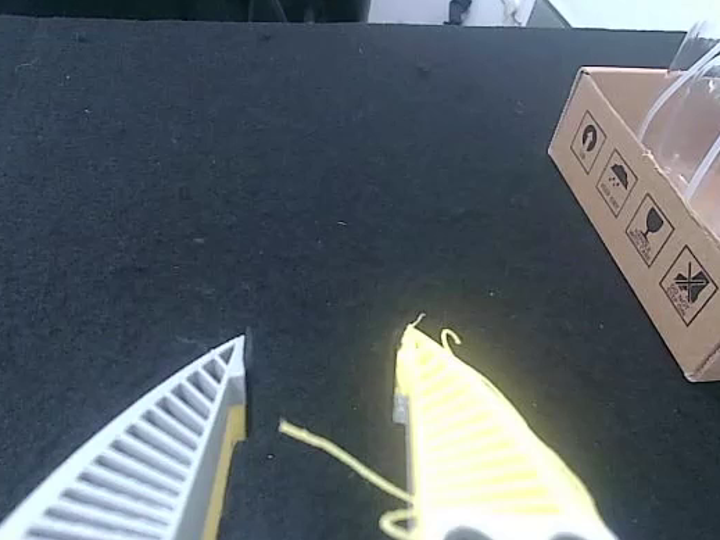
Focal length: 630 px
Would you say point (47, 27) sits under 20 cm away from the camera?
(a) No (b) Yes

a

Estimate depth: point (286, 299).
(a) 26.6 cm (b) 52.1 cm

a

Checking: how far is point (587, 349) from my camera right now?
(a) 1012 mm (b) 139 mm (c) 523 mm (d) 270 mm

d

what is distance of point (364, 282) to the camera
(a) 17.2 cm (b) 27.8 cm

b

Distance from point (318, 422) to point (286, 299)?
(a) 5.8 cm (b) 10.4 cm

a

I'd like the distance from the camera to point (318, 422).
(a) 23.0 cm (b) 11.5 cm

a

